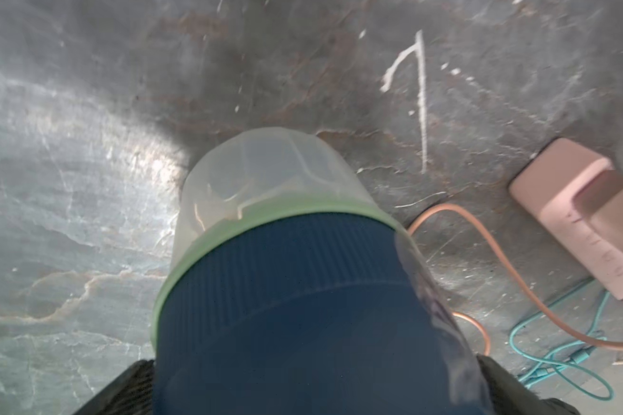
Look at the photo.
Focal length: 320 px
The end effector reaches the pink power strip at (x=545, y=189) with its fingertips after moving 134 millimeters to the right, 11 millimeters up and 102 millimeters forward.
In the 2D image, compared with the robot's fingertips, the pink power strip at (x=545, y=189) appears higher.
